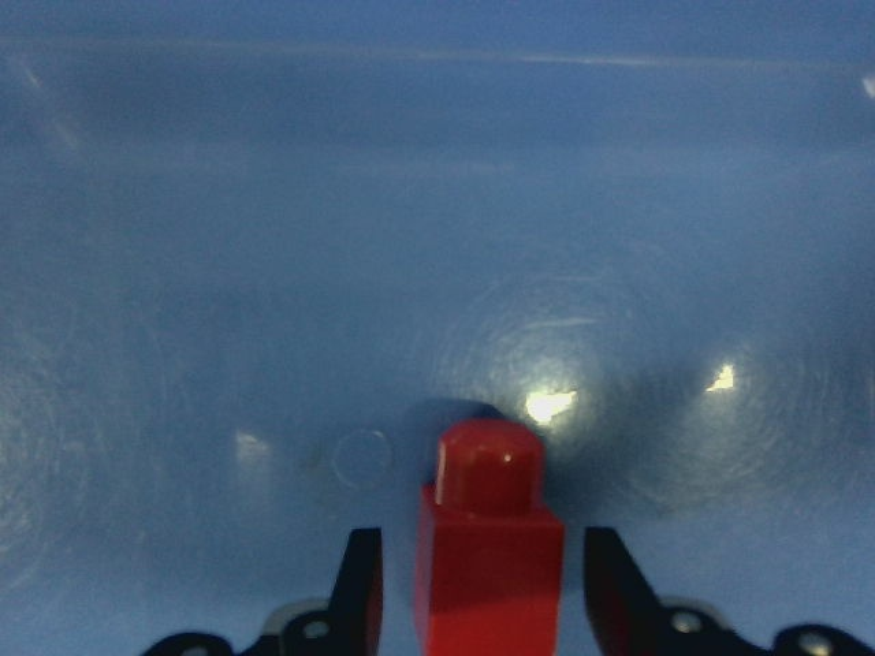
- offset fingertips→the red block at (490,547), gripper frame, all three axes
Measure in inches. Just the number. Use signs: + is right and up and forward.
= (0.0, 0.4, -0.6)
